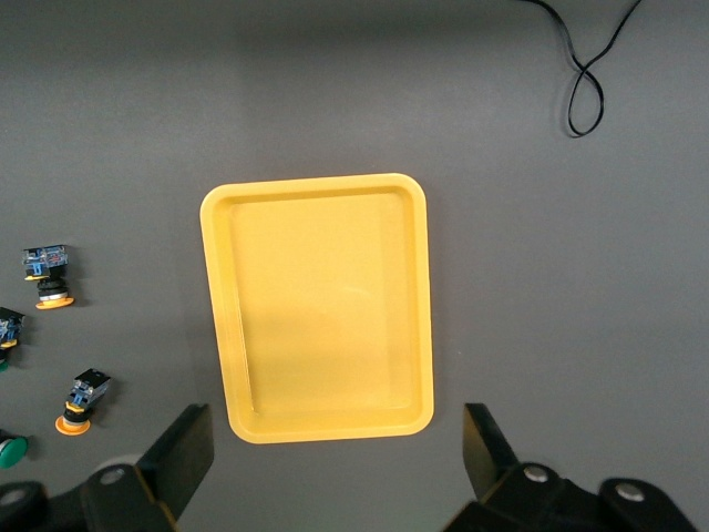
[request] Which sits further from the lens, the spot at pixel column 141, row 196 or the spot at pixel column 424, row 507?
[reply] The spot at pixel column 424, row 507
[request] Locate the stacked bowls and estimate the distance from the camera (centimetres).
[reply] No stacked bowls in view
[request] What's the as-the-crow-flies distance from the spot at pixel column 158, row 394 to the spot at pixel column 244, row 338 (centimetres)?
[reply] 14.9 centimeters
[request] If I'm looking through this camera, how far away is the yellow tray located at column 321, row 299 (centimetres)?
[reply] 55.1 centimeters
